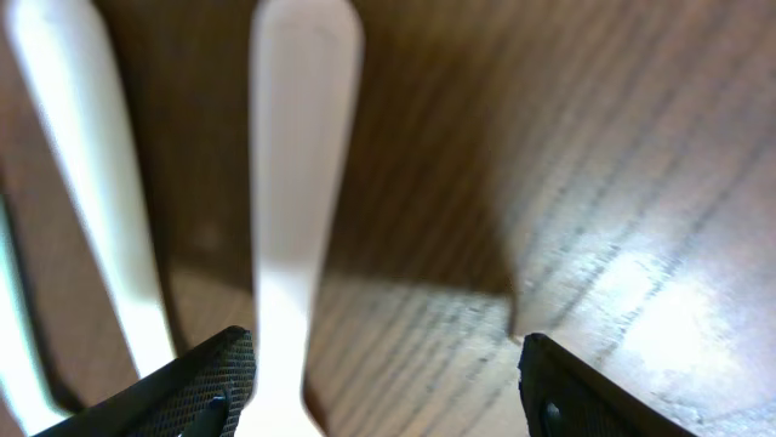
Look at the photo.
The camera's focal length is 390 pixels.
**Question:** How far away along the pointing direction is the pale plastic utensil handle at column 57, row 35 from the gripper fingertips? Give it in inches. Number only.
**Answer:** 1.1

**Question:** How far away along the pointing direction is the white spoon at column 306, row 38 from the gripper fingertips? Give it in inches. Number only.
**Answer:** 0.9

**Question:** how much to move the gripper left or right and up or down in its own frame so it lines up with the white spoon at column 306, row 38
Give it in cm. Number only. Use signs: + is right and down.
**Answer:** [-1.7, -7.1]

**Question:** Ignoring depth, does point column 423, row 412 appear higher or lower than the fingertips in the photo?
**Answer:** lower

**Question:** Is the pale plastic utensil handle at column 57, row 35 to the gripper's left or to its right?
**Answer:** left

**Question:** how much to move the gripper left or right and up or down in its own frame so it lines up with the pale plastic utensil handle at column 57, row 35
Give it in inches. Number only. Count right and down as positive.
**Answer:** [-3.0, -2.8]

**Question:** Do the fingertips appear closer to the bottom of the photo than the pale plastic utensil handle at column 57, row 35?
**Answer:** yes

